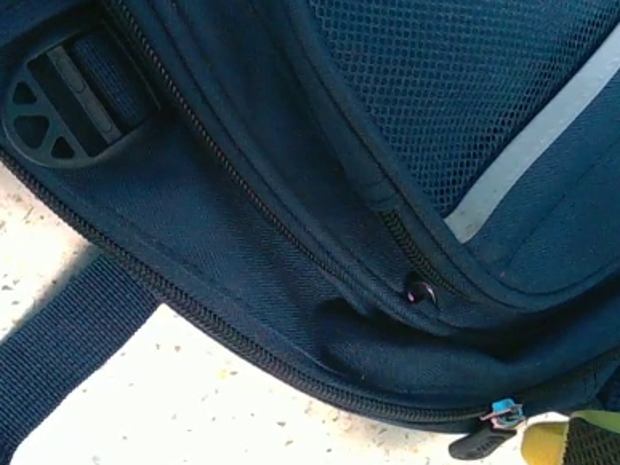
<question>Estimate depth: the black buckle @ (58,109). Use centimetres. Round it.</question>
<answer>14 centimetres</answer>
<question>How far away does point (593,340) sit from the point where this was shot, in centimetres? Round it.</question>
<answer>21 centimetres</answer>
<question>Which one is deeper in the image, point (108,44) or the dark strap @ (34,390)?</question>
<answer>the dark strap @ (34,390)</answer>
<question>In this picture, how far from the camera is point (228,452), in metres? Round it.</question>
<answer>0.21 metres</answer>
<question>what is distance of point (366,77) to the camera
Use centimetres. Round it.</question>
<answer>14 centimetres</answer>
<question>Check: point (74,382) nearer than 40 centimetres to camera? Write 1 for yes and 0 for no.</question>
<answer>1</answer>
